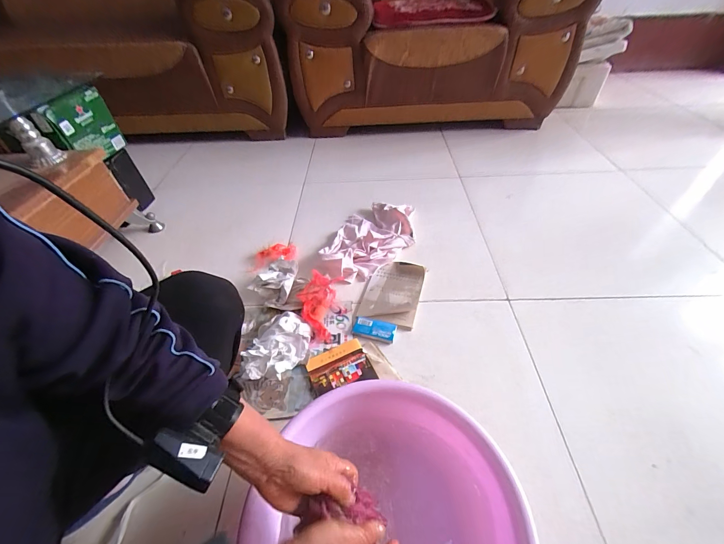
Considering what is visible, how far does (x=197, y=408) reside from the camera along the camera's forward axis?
32.8 cm

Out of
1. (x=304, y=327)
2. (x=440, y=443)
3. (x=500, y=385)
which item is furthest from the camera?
(x=304, y=327)

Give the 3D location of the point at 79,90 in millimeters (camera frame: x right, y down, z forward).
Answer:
(-822, -529, 920)

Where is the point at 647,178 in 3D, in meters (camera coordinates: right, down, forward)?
(1.190, -0.388, 1.318)

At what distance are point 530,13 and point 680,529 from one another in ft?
4.727

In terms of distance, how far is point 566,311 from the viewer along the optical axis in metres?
0.760

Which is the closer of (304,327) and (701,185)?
(304,327)

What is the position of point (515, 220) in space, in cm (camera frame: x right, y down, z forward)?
(53.3, -18.0, 110.0)

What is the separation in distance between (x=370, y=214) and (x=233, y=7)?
103.2 cm

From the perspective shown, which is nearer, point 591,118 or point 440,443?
point 440,443

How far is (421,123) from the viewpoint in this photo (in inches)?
56.51

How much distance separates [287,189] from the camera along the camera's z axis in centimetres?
171.8

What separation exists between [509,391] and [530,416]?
0.055 m

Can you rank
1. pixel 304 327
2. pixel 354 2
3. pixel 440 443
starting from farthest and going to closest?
pixel 354 2, pixel 304 327, pixel 440 443

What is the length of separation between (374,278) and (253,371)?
0.386 metres

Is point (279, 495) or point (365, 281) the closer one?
point (279, 495)

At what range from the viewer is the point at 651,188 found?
133.9cm

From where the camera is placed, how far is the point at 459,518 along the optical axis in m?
0.465

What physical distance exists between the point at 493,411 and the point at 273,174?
1.504 meters

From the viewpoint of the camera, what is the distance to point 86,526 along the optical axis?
0.496 meters

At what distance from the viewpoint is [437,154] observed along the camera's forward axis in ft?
4.204

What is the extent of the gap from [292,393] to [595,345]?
2.209ft

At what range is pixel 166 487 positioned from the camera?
55.3 cm
